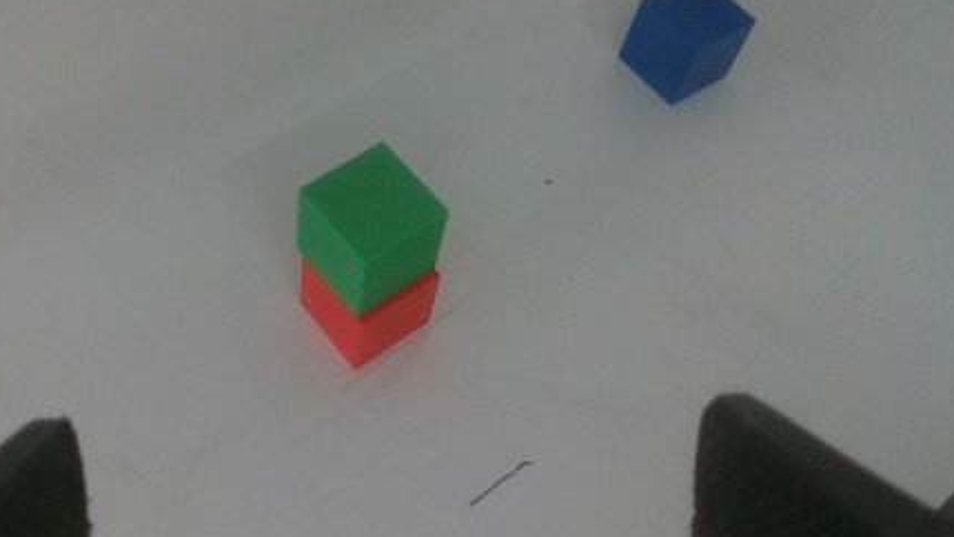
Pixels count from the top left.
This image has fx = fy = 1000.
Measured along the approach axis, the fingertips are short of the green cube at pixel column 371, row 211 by 32 cm.
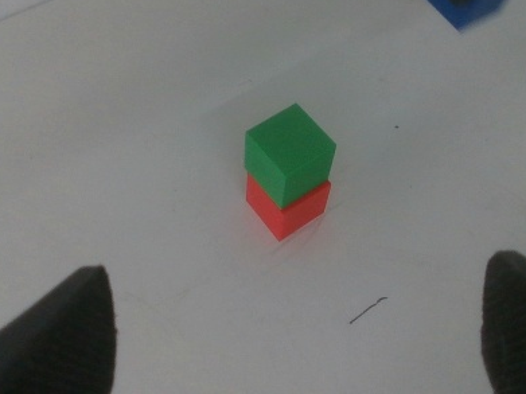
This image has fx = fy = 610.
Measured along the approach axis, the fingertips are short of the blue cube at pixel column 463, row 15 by 38 cm.
